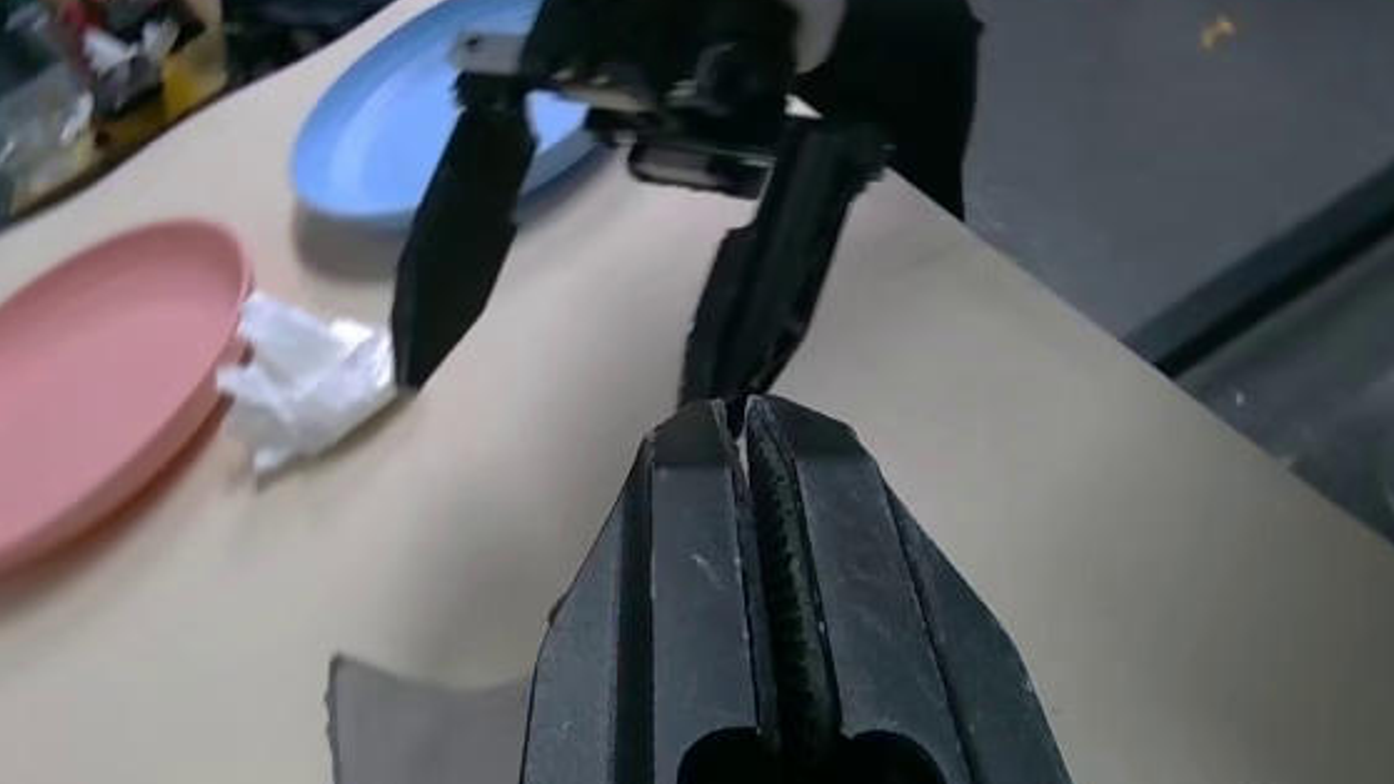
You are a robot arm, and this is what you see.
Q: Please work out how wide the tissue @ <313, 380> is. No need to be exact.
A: 6 cm.
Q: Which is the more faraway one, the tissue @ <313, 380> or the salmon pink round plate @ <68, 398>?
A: The salmon pink round plate.
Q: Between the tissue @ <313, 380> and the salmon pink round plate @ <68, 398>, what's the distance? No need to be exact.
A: 17 cm.
